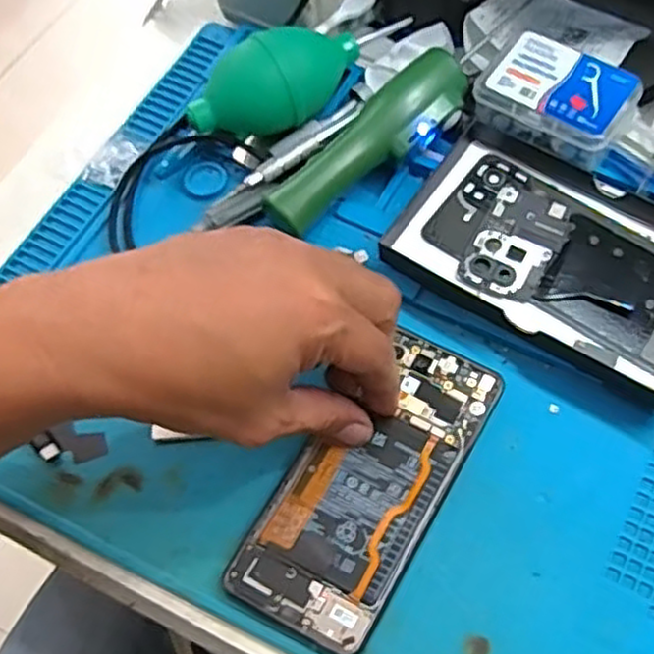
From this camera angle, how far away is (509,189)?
0.412 m

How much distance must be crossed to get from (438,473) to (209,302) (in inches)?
5.55

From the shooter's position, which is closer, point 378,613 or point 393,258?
point 378,613

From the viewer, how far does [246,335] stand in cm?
27.8

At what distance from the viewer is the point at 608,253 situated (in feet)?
1.264

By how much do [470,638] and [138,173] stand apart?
1.052ft

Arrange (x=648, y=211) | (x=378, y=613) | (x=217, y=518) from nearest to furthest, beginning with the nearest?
(x=378, y=613)
(x=217, y=518)
(x=648, y=211)

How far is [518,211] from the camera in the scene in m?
0.402

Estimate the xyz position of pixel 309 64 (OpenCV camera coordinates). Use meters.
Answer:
(-0.006, -0.145, 0.432)

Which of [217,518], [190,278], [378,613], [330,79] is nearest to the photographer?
[190,278]

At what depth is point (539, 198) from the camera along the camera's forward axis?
0.405 meters

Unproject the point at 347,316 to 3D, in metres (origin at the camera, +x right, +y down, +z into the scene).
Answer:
(0.009, -0.003, 0.293)

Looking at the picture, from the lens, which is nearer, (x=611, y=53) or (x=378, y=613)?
(x=378, y=613)

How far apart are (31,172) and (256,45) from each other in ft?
0.517

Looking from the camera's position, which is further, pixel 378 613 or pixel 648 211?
pixel 648 211

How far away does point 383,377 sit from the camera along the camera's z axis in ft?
1.075

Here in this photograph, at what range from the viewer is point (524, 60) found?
419mm

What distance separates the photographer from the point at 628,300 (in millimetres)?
370

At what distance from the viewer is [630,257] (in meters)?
0.382

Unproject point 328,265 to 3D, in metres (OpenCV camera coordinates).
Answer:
(0.002, -0.024, 0.302)

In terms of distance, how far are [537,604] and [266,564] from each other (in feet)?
0.423

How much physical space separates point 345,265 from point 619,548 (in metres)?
0.186

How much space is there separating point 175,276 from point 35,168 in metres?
0.231
